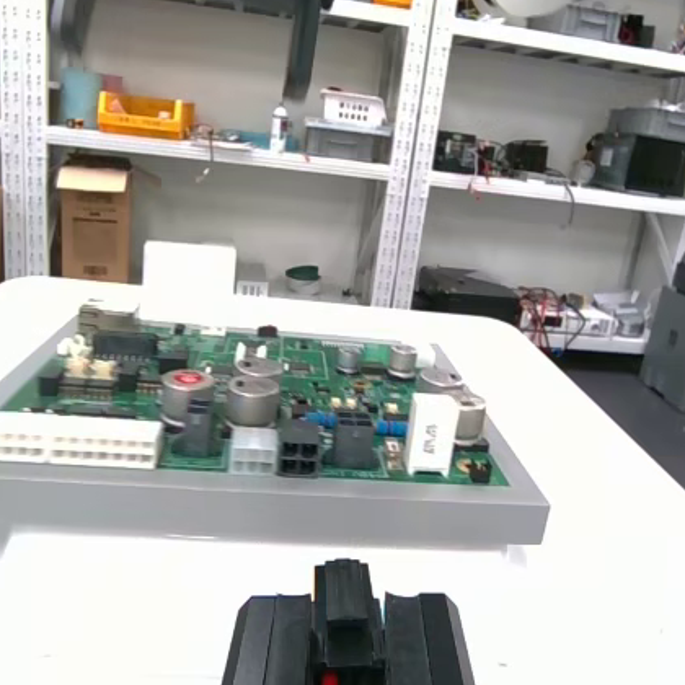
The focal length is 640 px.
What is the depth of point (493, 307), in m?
2.760
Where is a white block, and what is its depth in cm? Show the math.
Position in the image: (431, 423)
Edge pixels: (426, 471), (437, 395)
Span in the image = sqrt((437 - 426)**2 + (471 - 395)**2) = 77 px
Real span ~ 2.7 cm
Depth = focal length * real span / span in the image = 640 * 2.7 / 77 = 22.4 cm
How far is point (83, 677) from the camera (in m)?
0.225
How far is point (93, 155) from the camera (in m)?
2.593
